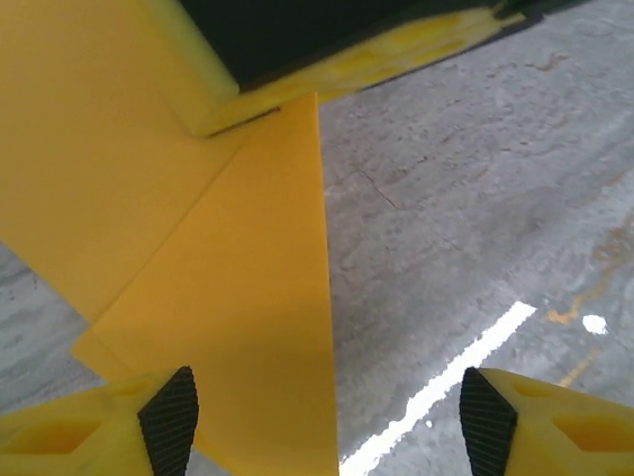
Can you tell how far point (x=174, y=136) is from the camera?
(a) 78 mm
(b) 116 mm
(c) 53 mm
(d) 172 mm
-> (b) 116 mm
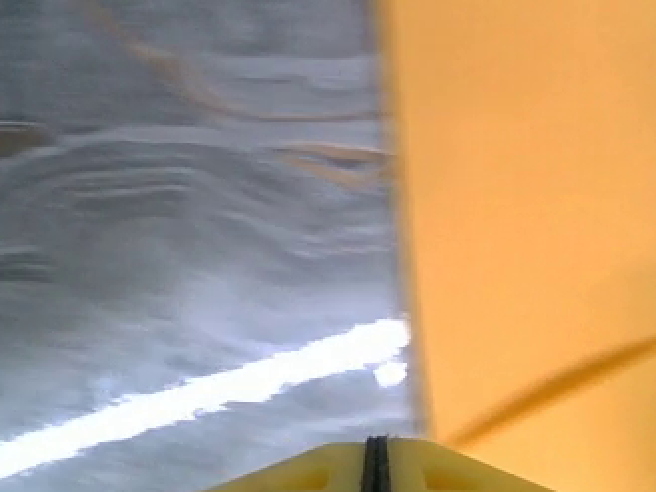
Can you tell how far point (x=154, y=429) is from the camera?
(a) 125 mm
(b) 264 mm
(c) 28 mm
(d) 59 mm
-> (a) 125 mm
